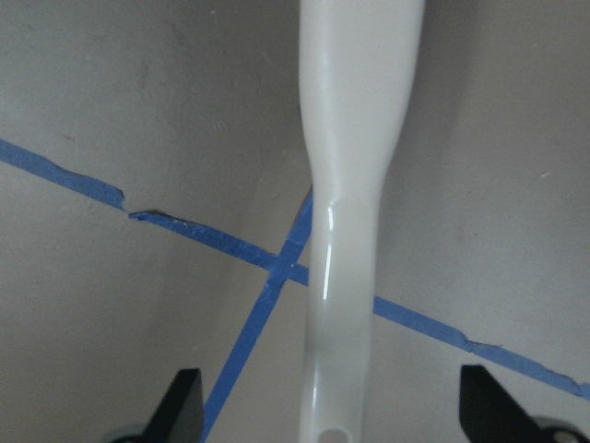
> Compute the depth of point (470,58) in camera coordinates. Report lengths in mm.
~183 millimeters
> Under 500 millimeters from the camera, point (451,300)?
Yep
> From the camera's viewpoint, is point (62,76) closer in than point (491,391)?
Nope
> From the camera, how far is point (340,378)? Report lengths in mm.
~165 millimeters
